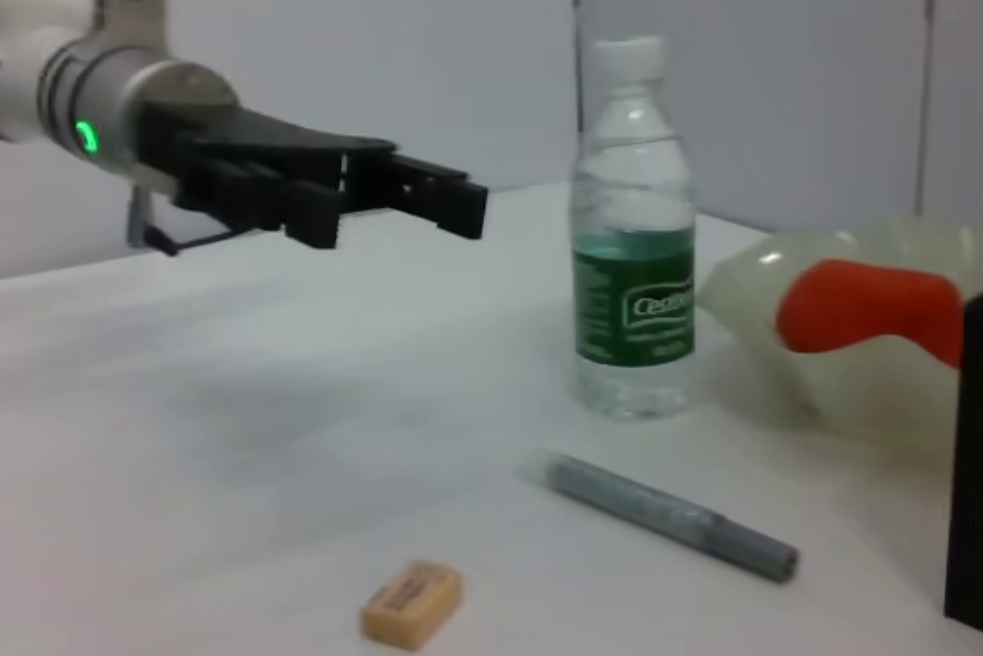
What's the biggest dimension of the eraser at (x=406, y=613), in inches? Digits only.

1.4

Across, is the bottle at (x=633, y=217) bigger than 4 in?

no

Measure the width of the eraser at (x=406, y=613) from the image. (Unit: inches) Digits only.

0.9

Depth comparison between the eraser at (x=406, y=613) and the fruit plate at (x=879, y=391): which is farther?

fruit plate

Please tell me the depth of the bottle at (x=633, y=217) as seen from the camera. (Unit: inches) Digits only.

18.7

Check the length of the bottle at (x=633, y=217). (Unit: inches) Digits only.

6.9

